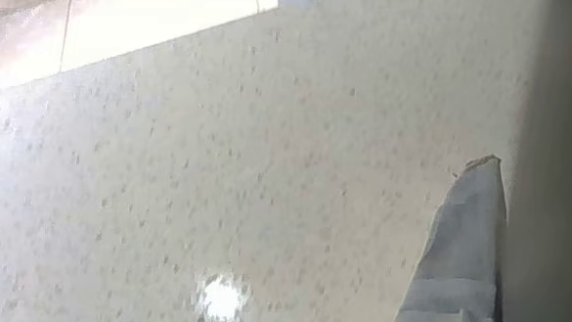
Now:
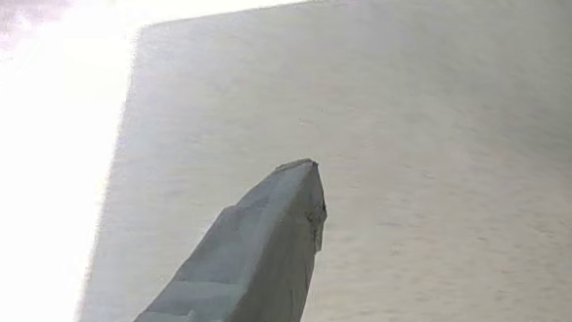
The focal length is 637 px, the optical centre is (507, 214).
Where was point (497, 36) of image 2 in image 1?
[401, 34]
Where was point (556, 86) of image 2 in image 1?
[477, 83]
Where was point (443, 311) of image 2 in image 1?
out of view
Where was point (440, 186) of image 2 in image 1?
[337, 234]
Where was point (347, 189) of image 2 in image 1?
[222, 256]
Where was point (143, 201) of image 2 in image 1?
out of view
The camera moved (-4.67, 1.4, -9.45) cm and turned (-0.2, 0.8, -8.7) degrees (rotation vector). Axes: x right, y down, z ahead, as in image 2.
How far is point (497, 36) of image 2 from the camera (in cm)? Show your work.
Same point in image 1: (401, 34)
Lens distortion: small
Corrected for the turn = (401, 34) rotated by (0.2, -0.8, 8.7) degrees = (420, 17)
Shift in x = 420 − 497 = -77 px
Pixels from centre = 420 − 507 = -87 px
Depth = (focal length × move right − pixels from centre × move ahead) / shift = (637 × (-4.67) − (-87) × (-9.45)) / (-77) = (-2974.79 − 822.15) / (-77) = -3796.94 / (-77) = 49.3 cm
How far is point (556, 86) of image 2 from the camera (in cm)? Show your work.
Same point in image 1: (477, 83)
Lens distortion: small
Corrected for the turn = (477, 83) rotated by (0.2, -0.8, 8.7) degrees = (488, 77)
Shift in x = 488 − 556 = -68 px
Pixels from centre = 488 − 507 = -19 px
Depth = (focal length × move right − pixels from centre × move ahead) / shift = (637 × (-4.67) − (-19) × (-9.45)) / (-68) = (-2974.79 − 179.55) / (-68) = -3154.34 / (-68) = 46.4 cm
